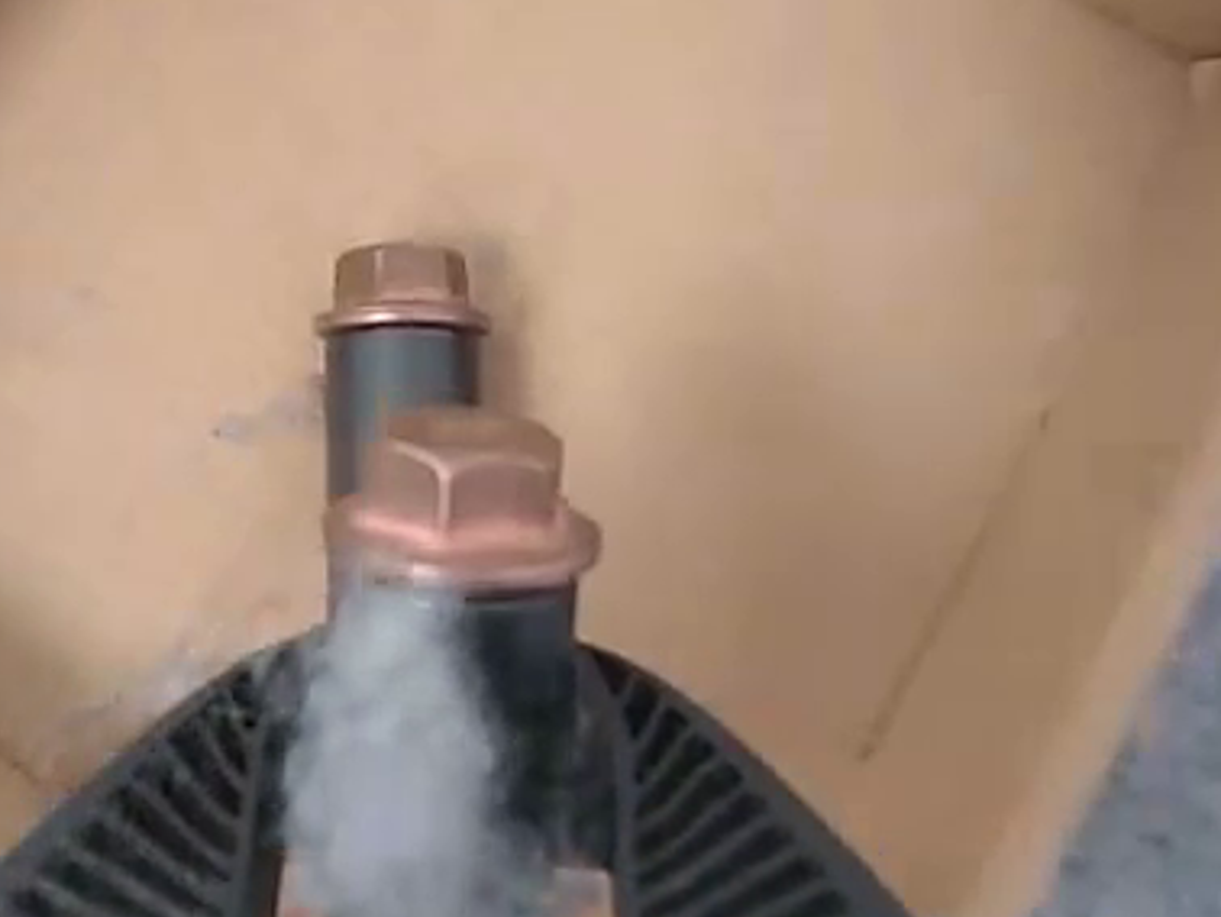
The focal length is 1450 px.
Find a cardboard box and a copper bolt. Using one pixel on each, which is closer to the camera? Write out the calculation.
Cardboard box: at (899, 111), depth ≈ 20.8 cm
Copper bolt: at (382, 282), depth ≈ 18.1 cm
Depths: 18.1 < 20.8
Answer: copper bolt
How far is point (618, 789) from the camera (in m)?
0.111
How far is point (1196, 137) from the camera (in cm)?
21.0
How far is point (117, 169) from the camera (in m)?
0.198
